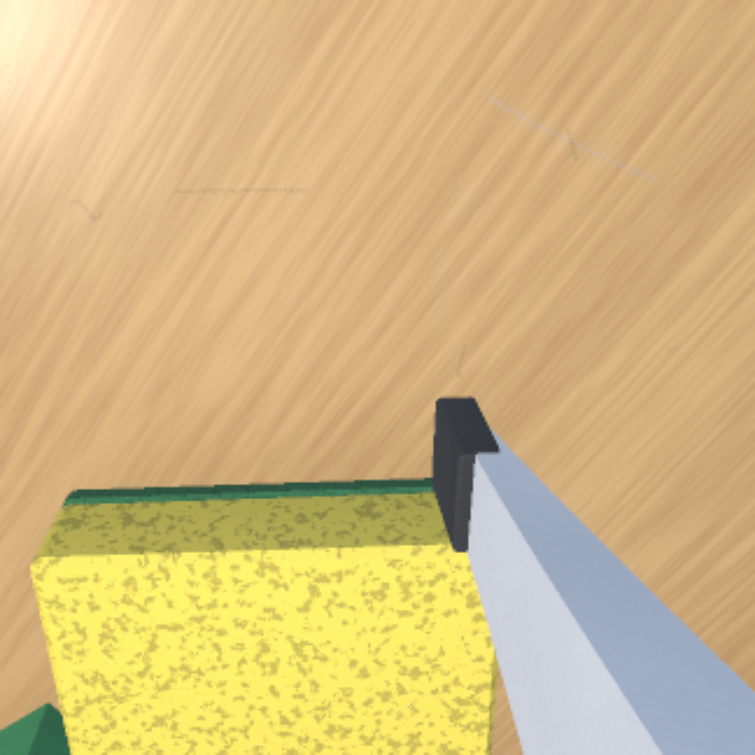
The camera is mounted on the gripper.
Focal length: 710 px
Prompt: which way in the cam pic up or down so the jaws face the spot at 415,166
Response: up

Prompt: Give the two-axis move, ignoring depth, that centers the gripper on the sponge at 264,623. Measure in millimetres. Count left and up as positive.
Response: (-21, -63)

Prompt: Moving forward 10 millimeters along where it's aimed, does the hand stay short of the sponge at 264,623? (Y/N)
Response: Y.

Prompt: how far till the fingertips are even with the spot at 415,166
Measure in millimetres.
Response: 56

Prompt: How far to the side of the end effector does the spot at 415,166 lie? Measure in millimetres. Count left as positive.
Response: -57

